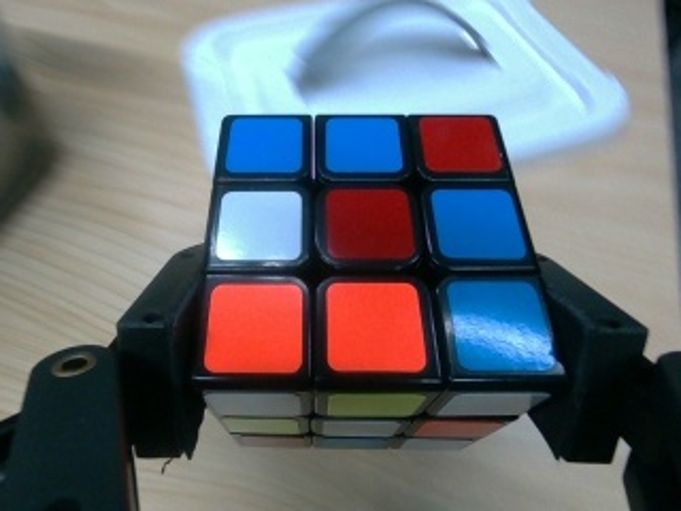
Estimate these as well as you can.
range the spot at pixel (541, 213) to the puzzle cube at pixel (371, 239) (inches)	7.2
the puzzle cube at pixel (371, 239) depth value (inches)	3.2
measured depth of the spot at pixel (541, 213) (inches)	9.4
